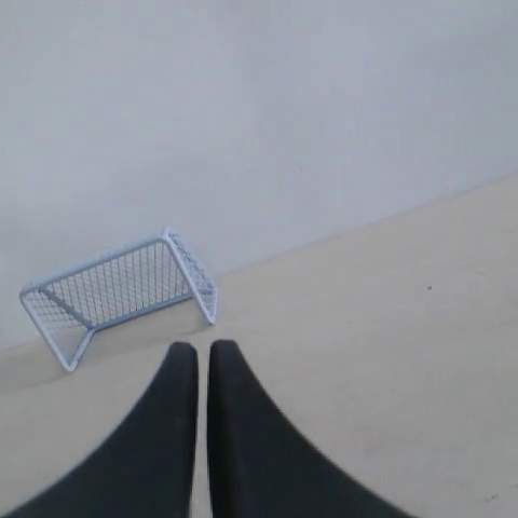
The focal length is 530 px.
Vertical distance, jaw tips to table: 23.7 cm
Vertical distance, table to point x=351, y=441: 0.0 cm
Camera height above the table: 30.3 cm
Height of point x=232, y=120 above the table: 20.0 cm
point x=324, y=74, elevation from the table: 20.6 cm
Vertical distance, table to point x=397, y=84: 16.2 cm
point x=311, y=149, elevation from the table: 12.9 cm
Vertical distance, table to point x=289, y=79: 21.7 cm
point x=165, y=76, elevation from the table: 27.9 cm
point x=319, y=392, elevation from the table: 0.0 cm
